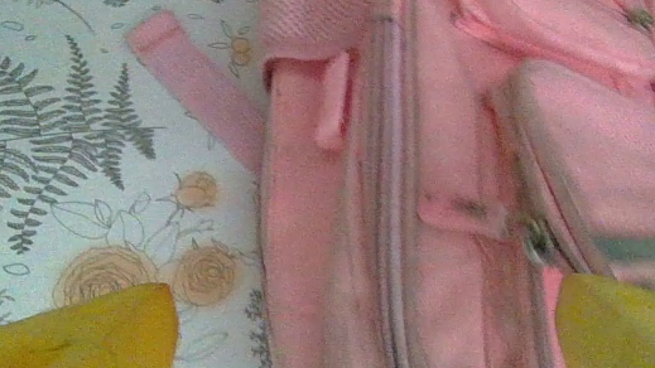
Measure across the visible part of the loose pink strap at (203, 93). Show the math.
True size ≈ 2.8 cm
Endpoints: (187, 110), (225, 74)
Size in the image = sqrt((225 - 187)^2 + (110 - 74)^2) = 52 px
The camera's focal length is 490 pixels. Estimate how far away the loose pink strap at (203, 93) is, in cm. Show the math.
Depth = focal length * true size / size in the image = 490 * 2.8 / 52 = 26.4 cm
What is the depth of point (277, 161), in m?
0.214
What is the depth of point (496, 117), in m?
0.183
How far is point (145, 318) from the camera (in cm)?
7.9
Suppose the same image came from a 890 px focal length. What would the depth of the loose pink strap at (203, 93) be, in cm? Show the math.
Depth = focal length * true size / size in the image = 890 * 2.8 / 52 = 47.9 cm
